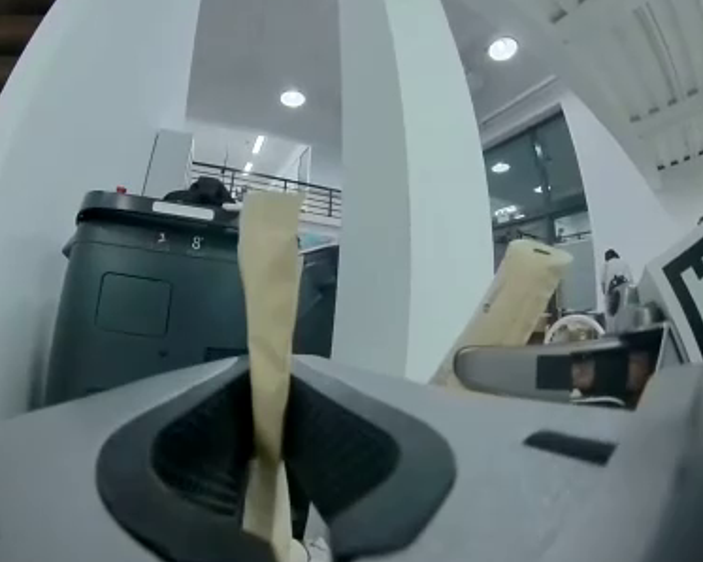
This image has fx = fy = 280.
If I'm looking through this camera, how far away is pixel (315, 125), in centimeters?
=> I'd say 542.0 cm.
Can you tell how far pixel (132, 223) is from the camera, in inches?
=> Approximately 18.5 in.
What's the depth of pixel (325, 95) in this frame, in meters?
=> Around 4.538 m.
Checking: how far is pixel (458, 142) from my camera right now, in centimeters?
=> Looks like 51.1 cm.
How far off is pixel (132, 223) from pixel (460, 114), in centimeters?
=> Around 72.9 cm.
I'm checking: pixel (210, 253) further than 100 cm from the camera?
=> Nope.
